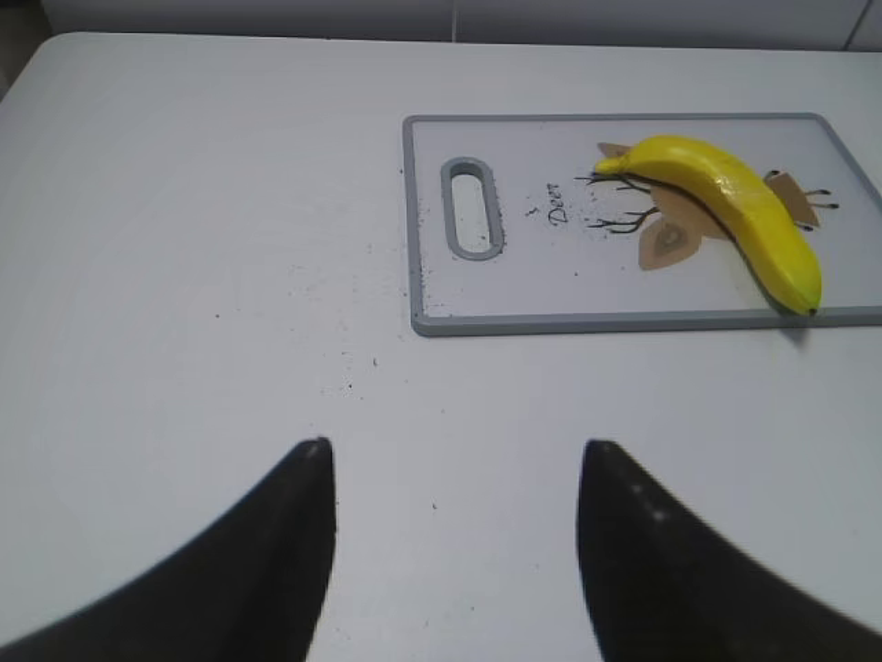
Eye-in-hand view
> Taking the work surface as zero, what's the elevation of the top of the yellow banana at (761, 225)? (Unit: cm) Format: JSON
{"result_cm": 4.0}
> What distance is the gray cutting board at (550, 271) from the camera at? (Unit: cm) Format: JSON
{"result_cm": 46.1}
